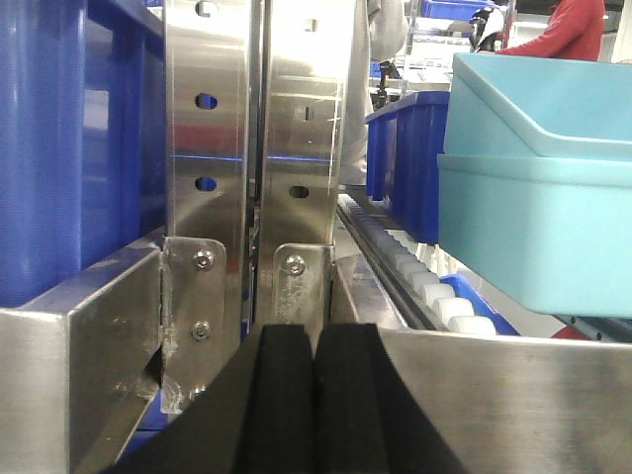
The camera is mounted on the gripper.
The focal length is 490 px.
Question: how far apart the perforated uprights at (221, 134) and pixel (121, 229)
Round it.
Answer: ~0.12 m

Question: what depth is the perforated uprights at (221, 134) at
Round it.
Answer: That's 0.27 m.

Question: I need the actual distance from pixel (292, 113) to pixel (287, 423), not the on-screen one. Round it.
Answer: Around 0.22 m, point to point.

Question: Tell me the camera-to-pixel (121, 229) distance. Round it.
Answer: I'd estimate 0.34 m.

